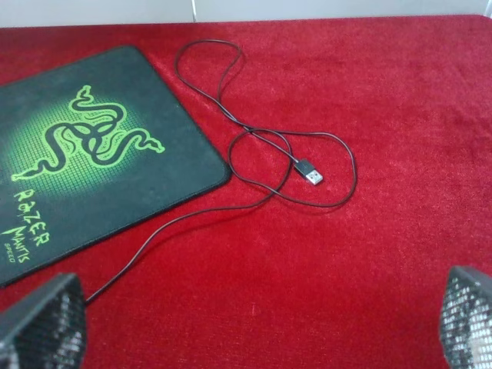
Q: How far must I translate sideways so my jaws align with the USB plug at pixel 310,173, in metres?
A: 0.063 metres to the right
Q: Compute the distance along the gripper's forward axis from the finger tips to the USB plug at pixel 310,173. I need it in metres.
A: 0.330 metres
